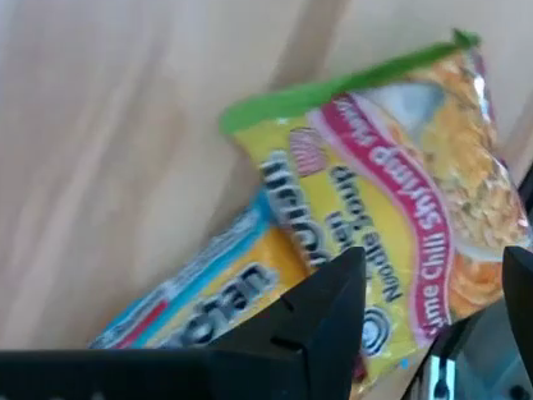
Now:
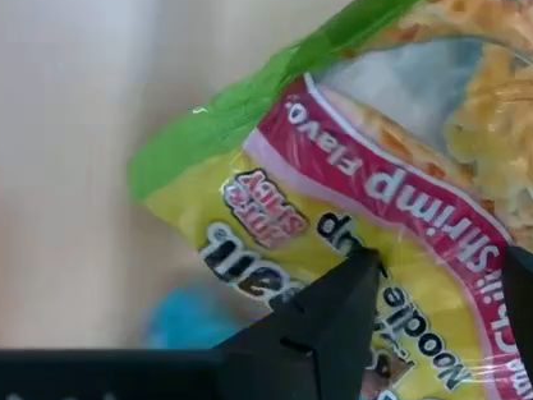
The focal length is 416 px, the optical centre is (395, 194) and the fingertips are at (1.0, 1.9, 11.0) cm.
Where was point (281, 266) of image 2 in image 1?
[304, 189]
